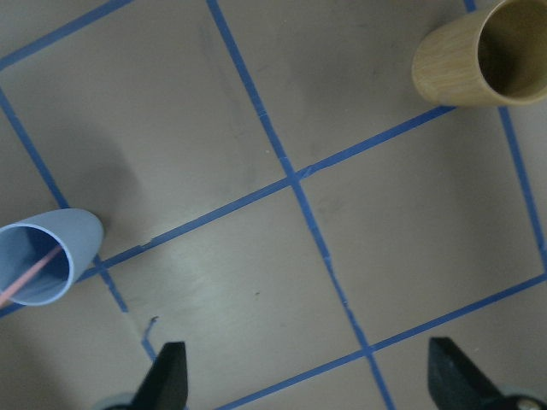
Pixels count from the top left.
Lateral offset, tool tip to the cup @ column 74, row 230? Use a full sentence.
The lateral offset of the cup @ column 74, row 230 from the gripper fingertips is 20.3 cm left.
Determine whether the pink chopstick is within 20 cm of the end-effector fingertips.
No
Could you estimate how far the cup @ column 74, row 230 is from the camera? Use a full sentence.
The distance between the lens and the cup @ column 74, row 230 is 37.8 cm.
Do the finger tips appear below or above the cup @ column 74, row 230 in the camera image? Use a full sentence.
In the camera image, the finger tips are below the cup @ column 74, row 230.
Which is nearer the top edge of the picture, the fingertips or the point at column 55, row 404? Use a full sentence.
The fingertips are closer to the top edge than the point at column 55, row 404.
